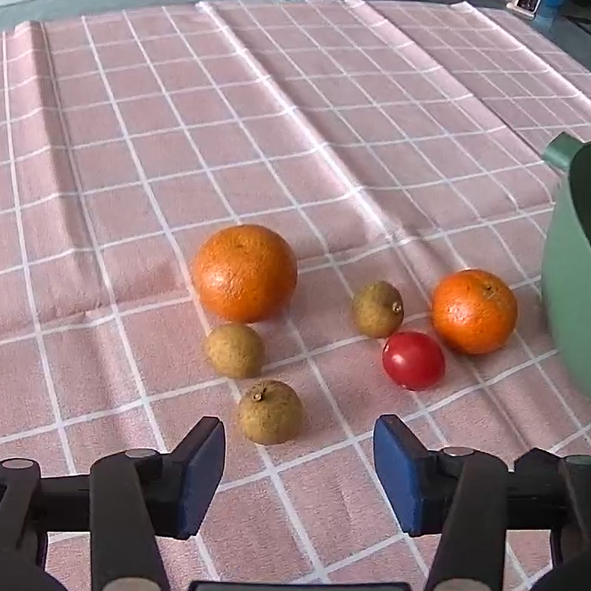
Prompt: After swapping the yellow-green fruit at <235, 351> with the red tomato at <415, 364>, is the red tomato at <415, 364> on the right or left side of the yellow-green fruit at <235, 351>, as seen by the camera?
Response: left

Prompt: A person stands across from the camera looking straight at it. To that person, is the red tomato at <415, 364> on the left or right side of the yellow-green fruit at <235, 351>?
Response: left

